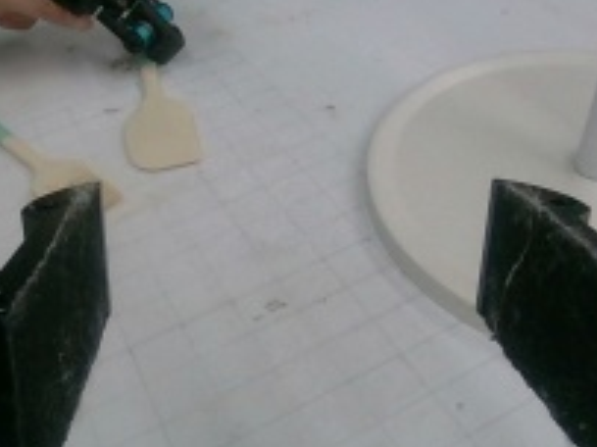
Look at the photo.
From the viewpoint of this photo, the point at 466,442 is 23.3 cm away.
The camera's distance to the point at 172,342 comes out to 26.7 cm.
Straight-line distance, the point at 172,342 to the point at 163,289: 3.0 cm.
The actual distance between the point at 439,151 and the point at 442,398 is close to 13.2 cm.
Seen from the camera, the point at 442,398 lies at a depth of 24.5 cm.
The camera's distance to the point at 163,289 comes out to 28.8 cm.
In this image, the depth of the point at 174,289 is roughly 28.8 cm.
